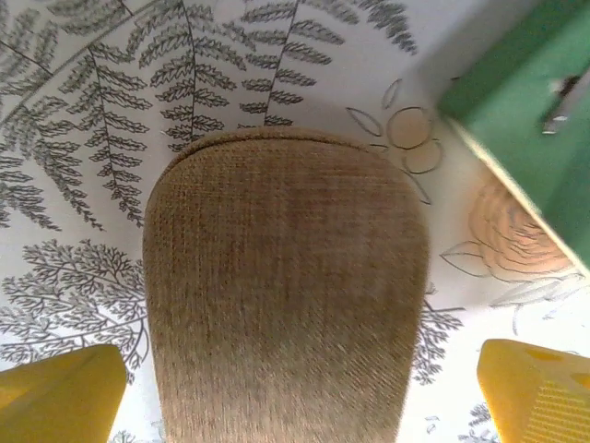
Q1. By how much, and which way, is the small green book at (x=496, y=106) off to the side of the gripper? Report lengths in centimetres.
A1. Right: 3.6 centimetres

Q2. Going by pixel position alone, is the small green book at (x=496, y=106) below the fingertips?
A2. No

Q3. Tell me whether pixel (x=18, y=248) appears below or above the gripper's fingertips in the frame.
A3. Above

